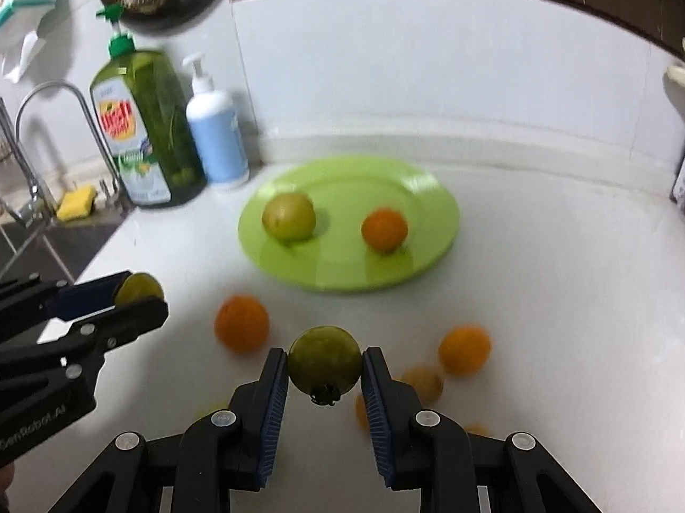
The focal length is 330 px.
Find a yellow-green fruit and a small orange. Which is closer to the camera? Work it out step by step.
Yellow-green fruit: pixel (288, 218), depth ≈ 28.4 cm
Small orange: pixel (241, 326), depth ≈ 21.7 cm
Depths: 21.7 < 28.4
Closer to the camera: small orange
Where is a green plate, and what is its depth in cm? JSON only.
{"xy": [347, 187], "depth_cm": 37.2}
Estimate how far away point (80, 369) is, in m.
0.090
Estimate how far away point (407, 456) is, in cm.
6.9
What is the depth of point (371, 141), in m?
0.410
